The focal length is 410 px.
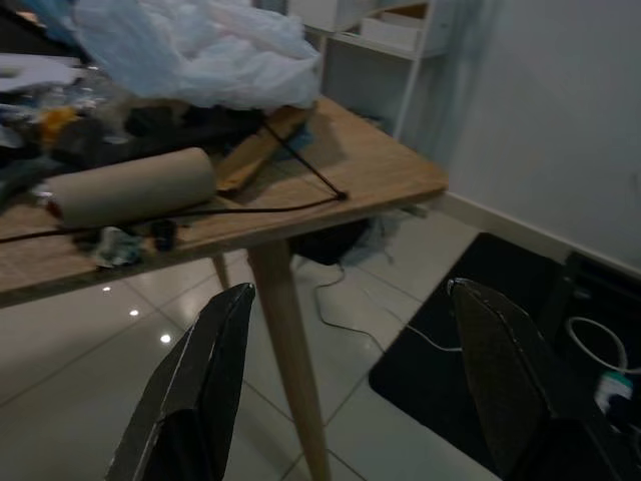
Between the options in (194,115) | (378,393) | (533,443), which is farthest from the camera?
(378,393)

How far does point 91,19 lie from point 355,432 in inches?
36.34

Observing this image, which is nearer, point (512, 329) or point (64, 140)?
point (512, 329)

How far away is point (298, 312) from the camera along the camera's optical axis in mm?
513

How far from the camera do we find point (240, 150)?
0.32 metres

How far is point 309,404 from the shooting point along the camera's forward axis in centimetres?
60.3

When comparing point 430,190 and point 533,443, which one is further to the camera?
point 430,190

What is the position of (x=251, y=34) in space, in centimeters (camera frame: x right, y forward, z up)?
(-5.3, 31.9, 16.0)

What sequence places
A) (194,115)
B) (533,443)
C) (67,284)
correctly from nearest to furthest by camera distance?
(533,443)
(67,284)
(194,115)

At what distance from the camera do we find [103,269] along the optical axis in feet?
0.78

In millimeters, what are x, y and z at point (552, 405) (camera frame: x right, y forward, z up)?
(37, 65, -27)

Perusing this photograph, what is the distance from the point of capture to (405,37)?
122.7 centimetres

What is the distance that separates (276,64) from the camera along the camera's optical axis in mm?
316

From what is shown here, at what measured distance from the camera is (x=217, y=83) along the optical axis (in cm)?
30.3

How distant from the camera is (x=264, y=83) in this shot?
1.062ft

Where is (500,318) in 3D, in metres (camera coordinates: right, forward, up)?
(0.038, 0.085, -0.017)

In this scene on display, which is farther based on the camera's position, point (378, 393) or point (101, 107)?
point (378, 393)

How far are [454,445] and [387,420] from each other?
0.15 metres

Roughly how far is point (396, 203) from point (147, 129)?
0.20 meters

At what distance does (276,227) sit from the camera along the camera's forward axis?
0.924 ft

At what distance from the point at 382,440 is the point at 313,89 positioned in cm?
82.3

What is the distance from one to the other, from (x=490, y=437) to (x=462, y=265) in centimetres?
137.4

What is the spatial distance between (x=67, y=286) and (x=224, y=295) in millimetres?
174
